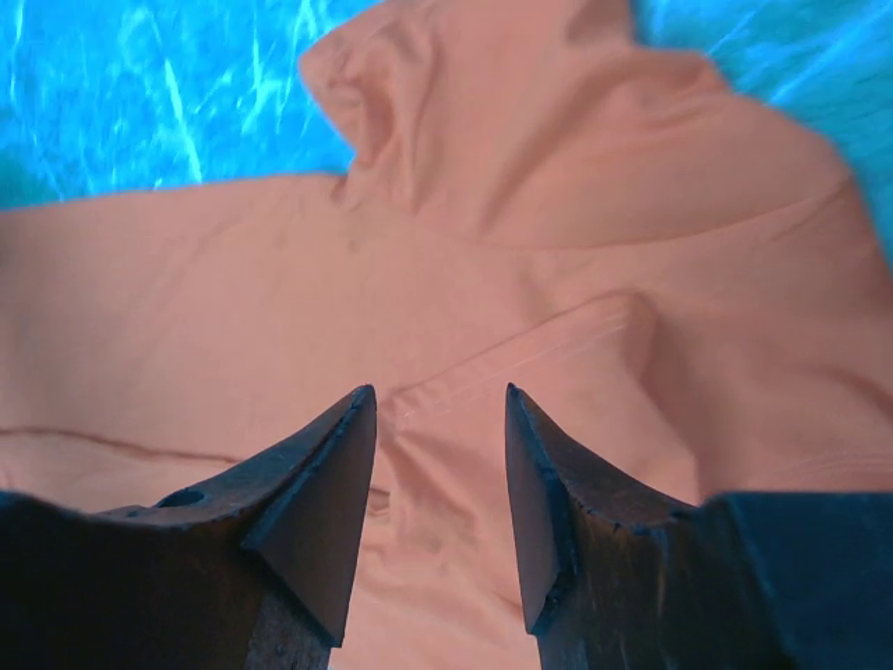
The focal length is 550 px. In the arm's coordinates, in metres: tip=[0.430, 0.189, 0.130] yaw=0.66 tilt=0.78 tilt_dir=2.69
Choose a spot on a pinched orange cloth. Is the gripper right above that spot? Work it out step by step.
Pinched orange cloth: at (565, 217)
Going straight down, the gripper lands at: (544, 331)
Gap right in the picture ≈ 0.010 m
Gap up in the picture ≈ 0.049 m
Picture right, in the arm's axes = (cos(yaw), sin(yaw)) = (cos(0.66), sin(0.66)) = (0.790, 0.613)
Picture up, in the arm's axes = (-sin(yaw), cos(yaw)) = (-0.613, 0.790)
Move = gap right × picture right + gap up × picture up = 0.010 × (0.790, 0.613) + 0.049 × (-0.613, 0.790) = (-0.022, 0.045) m
New position = tip + move = (0.430, 0.189) + (-0.022, 0.045) = (0.408, 0.234) m
Distance to move = √((-0.022)² + 0.045²) = 0.050 m
Lined up (within 0.02 m)? 0.050 ≥ 0.02, so no
